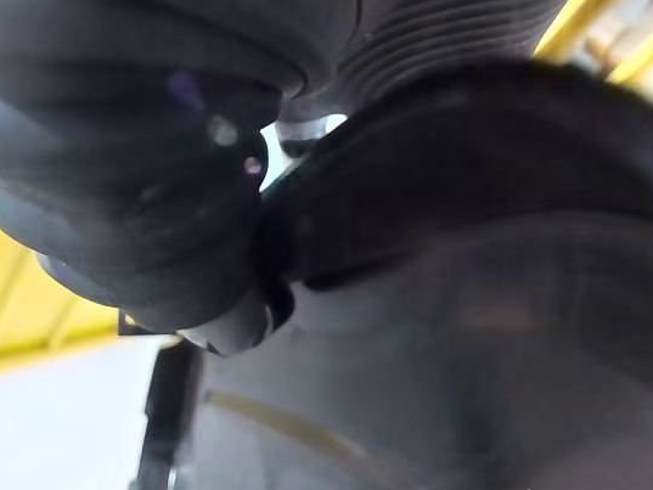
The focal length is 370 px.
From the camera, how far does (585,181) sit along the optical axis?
0.327 feet

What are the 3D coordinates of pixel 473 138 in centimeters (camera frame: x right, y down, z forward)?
(4.1, -2.9, 10.4)

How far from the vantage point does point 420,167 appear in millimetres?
105

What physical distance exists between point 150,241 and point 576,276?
106 millimetres

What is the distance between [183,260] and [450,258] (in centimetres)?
7.1

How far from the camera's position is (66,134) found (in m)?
0.046

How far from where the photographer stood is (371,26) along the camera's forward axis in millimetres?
74

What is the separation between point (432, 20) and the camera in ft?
0.272

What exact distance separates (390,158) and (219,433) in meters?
0.109

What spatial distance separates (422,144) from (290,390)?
3.40 inches

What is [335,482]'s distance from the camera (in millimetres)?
101

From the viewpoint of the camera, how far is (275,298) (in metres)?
0.110

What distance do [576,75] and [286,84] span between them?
8.2 cm

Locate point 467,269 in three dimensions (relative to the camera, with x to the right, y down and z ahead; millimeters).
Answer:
(40, 7, 104)

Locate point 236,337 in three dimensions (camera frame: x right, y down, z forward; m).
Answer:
(-0.025, 0.026, 0.100)

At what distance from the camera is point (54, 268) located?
0.279 feet

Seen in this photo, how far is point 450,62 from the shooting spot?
97mm
